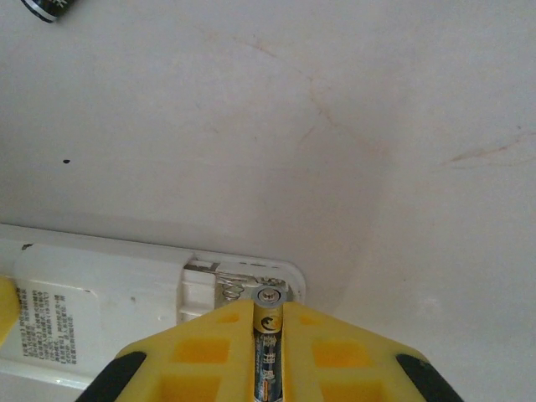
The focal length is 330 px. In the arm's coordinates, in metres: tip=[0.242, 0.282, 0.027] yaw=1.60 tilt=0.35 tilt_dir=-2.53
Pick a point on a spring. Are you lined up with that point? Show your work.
Spring: pixel (230, 291)
Going straight down, the gripper lands at: (271, 318)
Gap right in the picture ≈ -0.012 m
Gap up in the picture ≈ 0.007 m
Picture right, in the arm's axes = (cos(yaw), sin(yaw)) = (cos(1.60), sin(1.60)) = (-0.029, 1.000)
Picture up, in the arm's axes = (-sin(yaw), cos(yaw)) = (-1.000, -0.029)
Move = gap right · picture right + gap up · picture up = -0.012 · (-0.029, 1.000) + 0.007 · (-1.000, -0.029) = (-0.007, -0.012) m
Target = tip + move = (0.242, 0.282) + (-0.007, -0.012) = (0.235, 0.270) m
Distance to move = √((-0.007)² + (-0.012)²) = 0.014 m
Lined up (within 0.02 m)? 0.014 < 0.02, so yes
